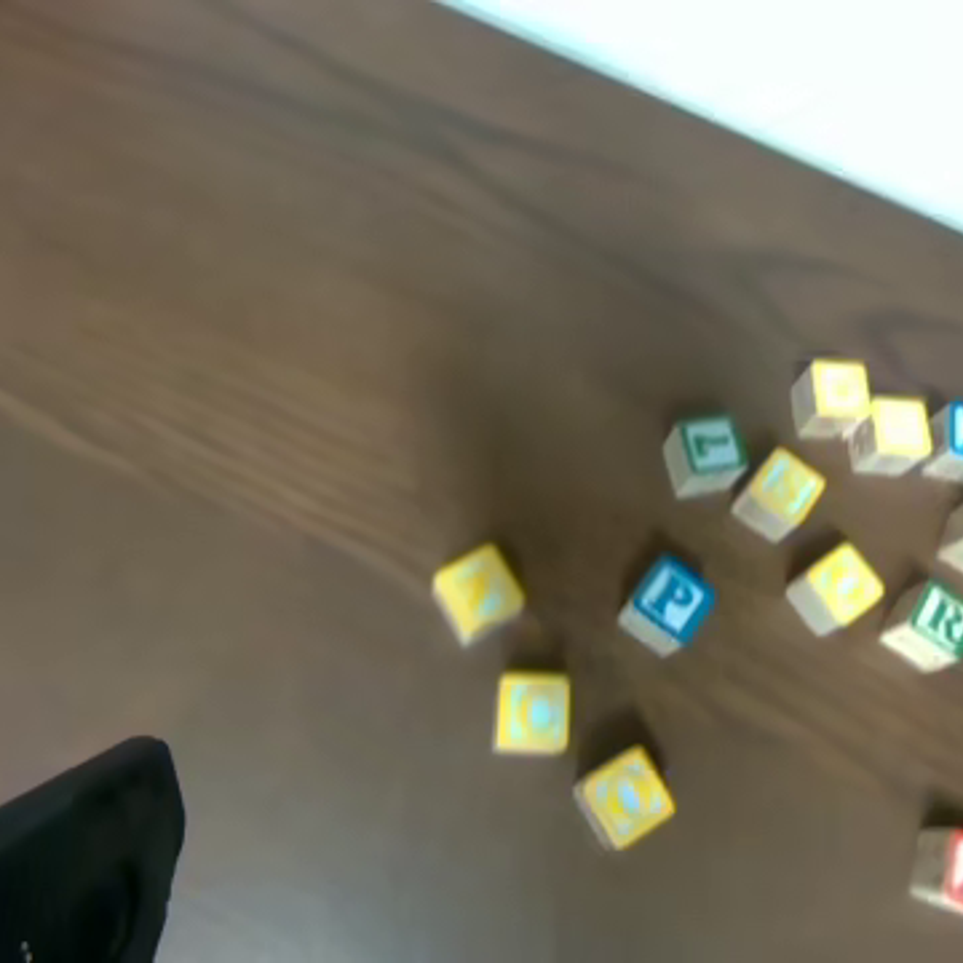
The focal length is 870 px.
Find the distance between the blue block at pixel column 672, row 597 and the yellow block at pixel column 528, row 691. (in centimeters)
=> It comes to 7.7 centimeters.
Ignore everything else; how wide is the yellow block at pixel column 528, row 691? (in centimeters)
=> My estimate is 2.9 centimeters.
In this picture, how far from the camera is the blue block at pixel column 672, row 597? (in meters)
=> Depth: 0.393 meters.
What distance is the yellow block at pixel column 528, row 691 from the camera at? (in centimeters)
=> Looks like 36.7 centimeters.
